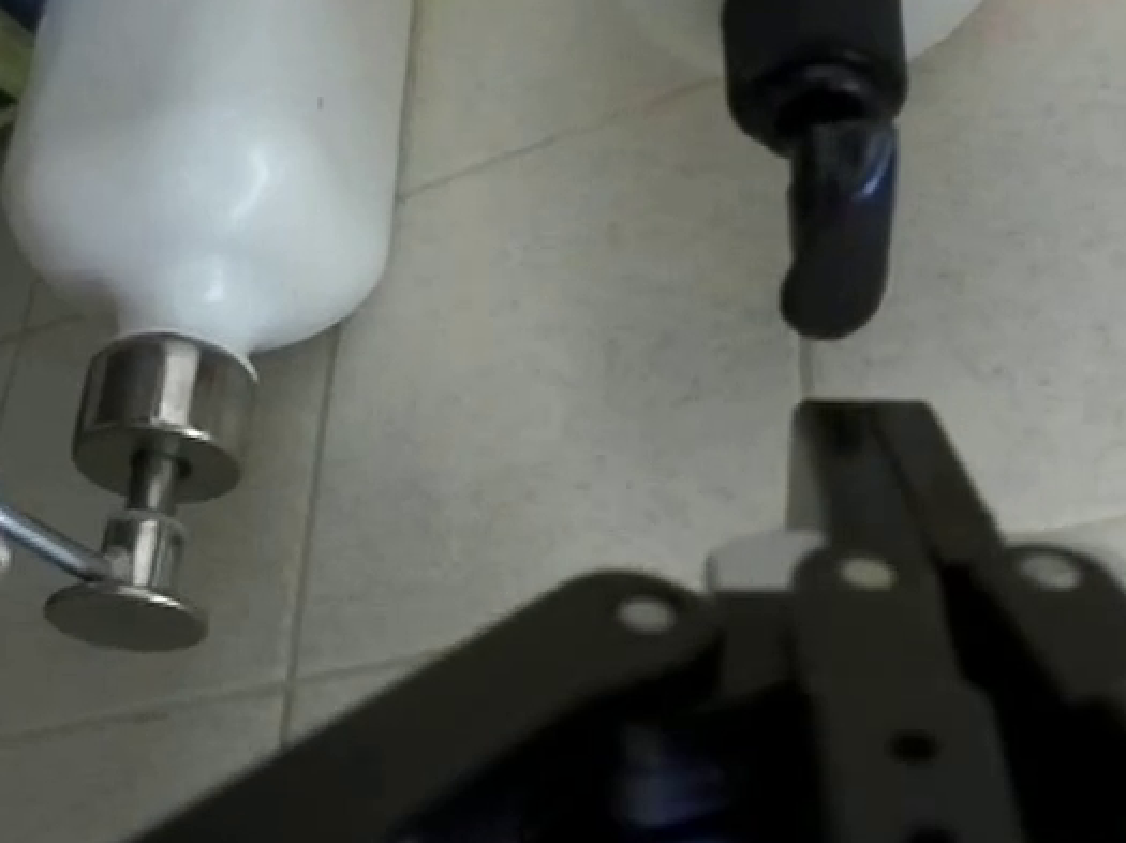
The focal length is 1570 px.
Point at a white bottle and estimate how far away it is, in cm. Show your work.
Pixel: (200, 166)
Opposite edges: (8, 165), (392, 206)
Span in pixels = √((392 − 8)² + (206 − 165)²) = 386 px
Actual span ≈ 7.5 cm
Distance from the camera = focal length × actual span ÷ span in pixels = 1570 × 7.5 ÷ 386 = 30.5 cm
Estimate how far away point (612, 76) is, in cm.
32.9
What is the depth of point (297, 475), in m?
0.325
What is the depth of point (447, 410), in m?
0.310
